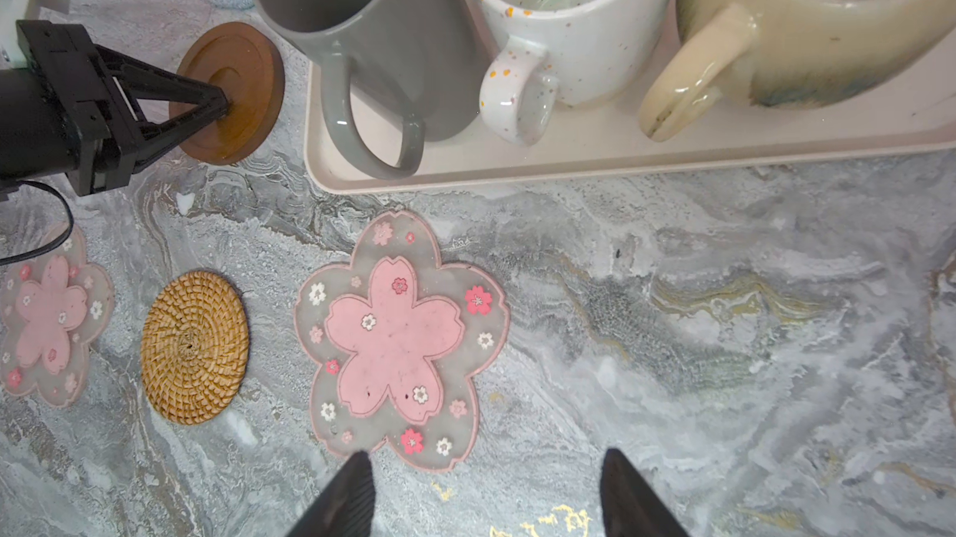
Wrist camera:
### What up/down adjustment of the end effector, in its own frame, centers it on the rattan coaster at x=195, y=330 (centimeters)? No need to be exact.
10 centimeters down

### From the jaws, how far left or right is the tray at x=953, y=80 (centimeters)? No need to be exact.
22 centimeters right

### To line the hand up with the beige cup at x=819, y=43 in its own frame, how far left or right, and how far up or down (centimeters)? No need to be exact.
12 centimeters right, 8 centimeters up

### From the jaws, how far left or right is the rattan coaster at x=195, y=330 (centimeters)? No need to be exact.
22 centimeters left

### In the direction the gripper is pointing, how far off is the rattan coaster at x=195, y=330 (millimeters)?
187 millimeters

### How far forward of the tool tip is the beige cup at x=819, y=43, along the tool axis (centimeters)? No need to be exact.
9 centimeters

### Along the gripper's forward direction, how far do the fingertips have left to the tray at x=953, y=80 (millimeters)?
136 millimeters

